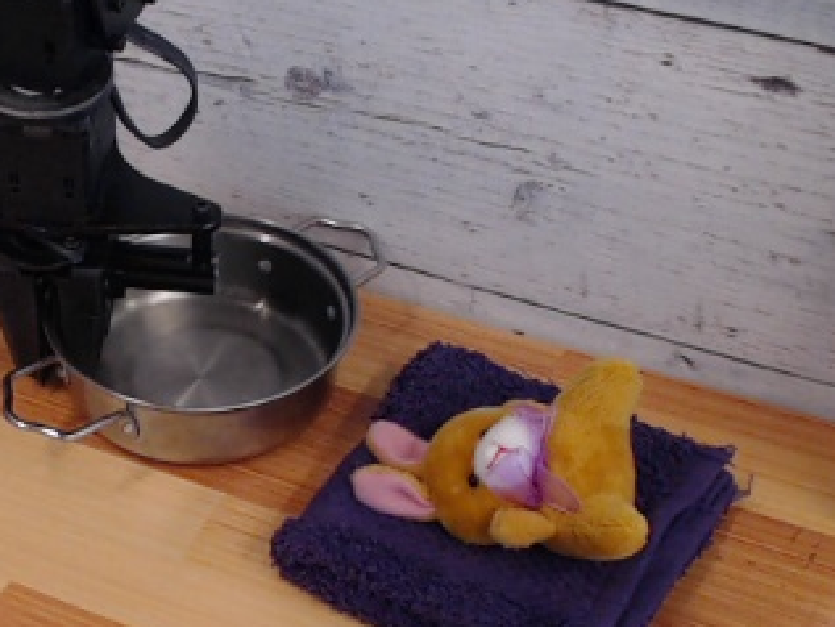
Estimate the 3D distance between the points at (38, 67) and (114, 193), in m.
0.060
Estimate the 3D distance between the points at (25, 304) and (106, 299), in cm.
2.6
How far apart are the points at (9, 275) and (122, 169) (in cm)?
4.8
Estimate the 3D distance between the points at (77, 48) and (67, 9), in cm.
1.4
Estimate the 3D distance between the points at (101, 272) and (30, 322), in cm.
3.4
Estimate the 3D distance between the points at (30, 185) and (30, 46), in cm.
4.8
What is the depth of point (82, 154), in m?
0.455
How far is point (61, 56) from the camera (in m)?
0.428
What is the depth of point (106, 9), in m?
0.418
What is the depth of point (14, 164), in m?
0.461
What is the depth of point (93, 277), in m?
0.487
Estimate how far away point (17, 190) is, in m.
0.468
